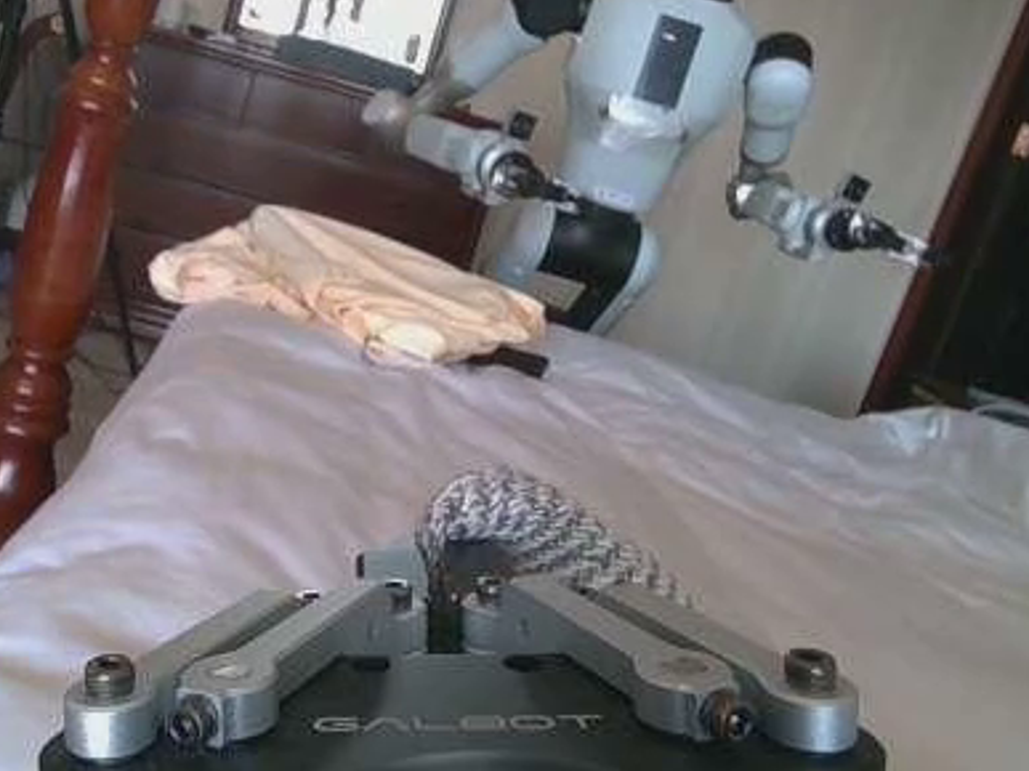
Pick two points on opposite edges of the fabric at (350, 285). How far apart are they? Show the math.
True size ≈ 47.6 cm
Edges: (189, 244), (537, 334)
Apparent size = √((537 − 189)² + (334 − 244)²) = 359 px
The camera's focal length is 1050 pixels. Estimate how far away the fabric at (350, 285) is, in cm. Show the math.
Depth = focal length × true size ÷ apparent size = 1050 × 47.6 ÷ 359 = 139.2 cm
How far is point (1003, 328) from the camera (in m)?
3.435
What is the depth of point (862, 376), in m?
3.691
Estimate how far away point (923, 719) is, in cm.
69.8
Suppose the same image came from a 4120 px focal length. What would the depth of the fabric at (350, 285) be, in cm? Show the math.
Depth = focal length × true size ÷ apparent size = 4120 × 47.6 ÷ 359 = 546.3 cm
